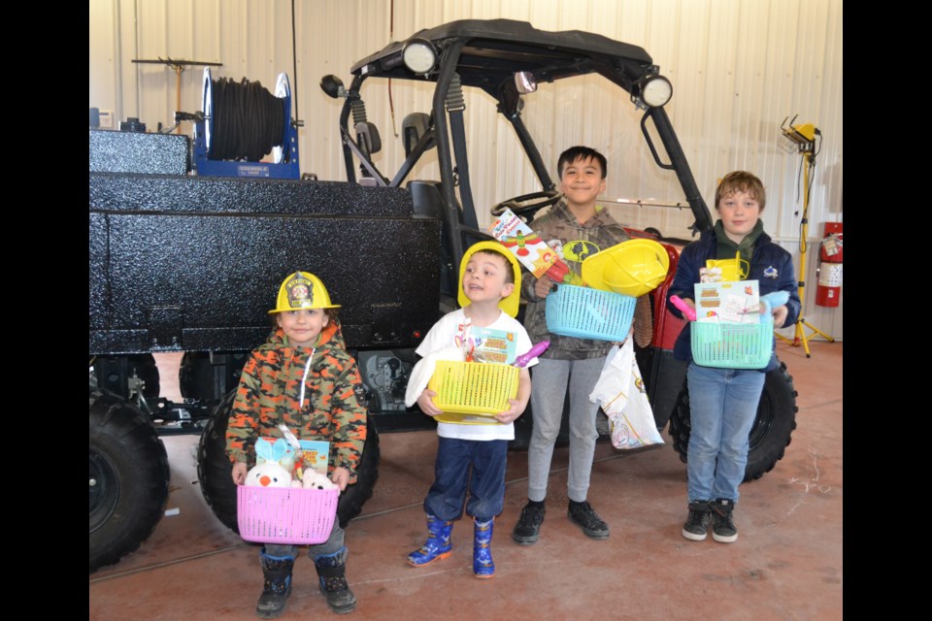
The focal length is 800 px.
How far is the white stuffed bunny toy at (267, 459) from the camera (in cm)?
278.3
